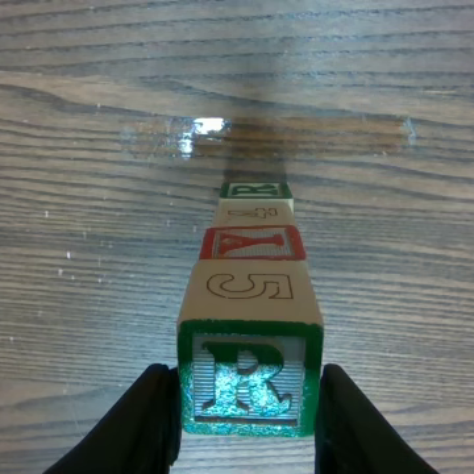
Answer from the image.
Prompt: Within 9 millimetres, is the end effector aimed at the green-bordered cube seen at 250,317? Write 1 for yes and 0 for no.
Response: 0

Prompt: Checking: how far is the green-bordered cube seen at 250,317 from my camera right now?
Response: approximately 89 millimetres

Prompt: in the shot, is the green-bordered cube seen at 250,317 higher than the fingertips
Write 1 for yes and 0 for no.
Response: 1

